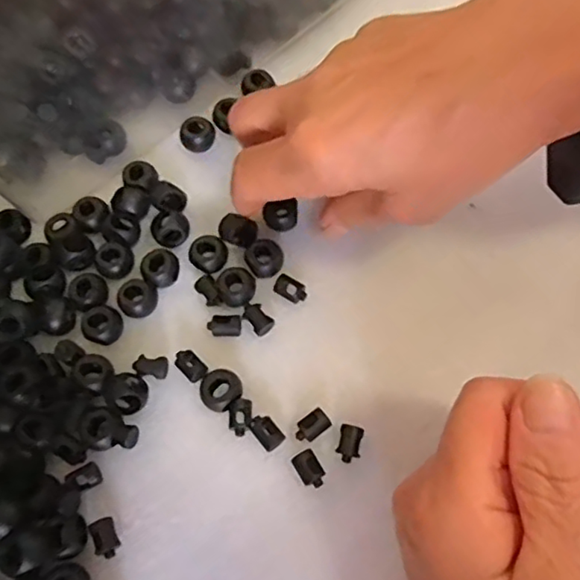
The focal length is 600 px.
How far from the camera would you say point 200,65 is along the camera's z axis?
12.14 inches

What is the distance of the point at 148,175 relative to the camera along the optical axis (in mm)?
294

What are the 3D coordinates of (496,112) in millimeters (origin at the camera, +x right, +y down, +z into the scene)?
(63, -54, 181)

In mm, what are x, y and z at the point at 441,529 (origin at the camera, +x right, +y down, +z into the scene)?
(42, 67, 167)

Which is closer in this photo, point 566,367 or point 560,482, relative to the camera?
point 560,482

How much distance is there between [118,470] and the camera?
0.802 feet

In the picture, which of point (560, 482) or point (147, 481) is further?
point (147, 481)

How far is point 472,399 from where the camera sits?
0.602 ft

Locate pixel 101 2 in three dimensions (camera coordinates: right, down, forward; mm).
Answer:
(-96, -147, 307)

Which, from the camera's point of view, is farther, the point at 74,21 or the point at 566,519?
the point at 74,21

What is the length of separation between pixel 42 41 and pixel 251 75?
0.110 m

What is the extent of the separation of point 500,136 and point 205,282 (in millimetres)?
142

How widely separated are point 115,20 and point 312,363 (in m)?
0.203

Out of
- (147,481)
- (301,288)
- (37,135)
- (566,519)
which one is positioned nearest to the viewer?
(566,519)

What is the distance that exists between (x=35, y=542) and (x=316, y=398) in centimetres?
12.0

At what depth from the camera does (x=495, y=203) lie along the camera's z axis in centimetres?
27.9

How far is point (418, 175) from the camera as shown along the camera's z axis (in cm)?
20.0

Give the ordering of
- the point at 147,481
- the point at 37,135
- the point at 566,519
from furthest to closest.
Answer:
the point at 37,135, the point at 147,481, the point at 566,519

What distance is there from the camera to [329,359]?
25.7cm

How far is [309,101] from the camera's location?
0.701 ft

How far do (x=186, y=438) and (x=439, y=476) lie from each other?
0.369 feet

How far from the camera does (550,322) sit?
26.6 centimetres
